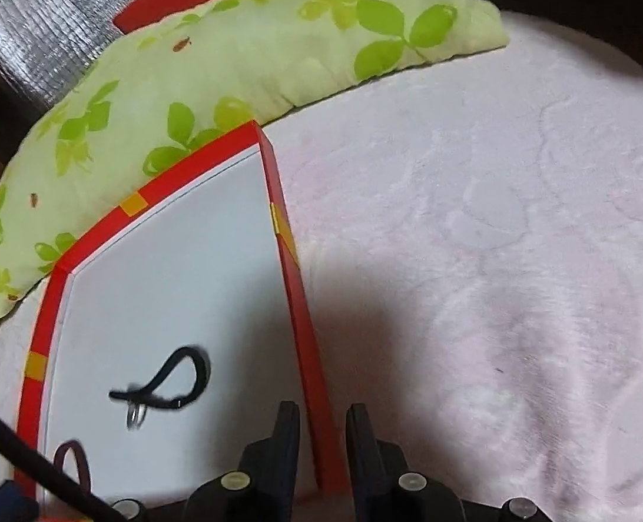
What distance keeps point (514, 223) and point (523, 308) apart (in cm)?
5.1

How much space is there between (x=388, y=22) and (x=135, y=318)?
0.32m

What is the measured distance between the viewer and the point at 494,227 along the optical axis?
178 millimetres

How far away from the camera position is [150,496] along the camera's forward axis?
0.495 feet

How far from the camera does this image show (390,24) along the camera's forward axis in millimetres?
266

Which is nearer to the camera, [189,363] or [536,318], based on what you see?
[536,318]

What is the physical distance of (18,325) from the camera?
0.37 metres

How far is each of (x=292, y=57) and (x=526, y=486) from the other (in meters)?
0.34

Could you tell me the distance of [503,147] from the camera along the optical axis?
20.9 cm

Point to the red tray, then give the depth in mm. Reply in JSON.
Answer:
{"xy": [307, 327], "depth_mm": 172}

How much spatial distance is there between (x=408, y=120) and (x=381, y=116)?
0.02m

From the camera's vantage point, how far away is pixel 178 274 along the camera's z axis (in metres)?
0.24

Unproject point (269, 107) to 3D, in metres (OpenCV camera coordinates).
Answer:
(-0.046, -0.143, 0.311)

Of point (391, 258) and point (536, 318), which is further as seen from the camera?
point (391, 258)

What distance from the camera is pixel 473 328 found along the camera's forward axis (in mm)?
152

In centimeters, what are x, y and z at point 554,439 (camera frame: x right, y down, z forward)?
(9.4, 6.6, 10.9)

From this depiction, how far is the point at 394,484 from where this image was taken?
0.07 metres

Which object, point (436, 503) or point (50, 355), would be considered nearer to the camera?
point (436, 503)
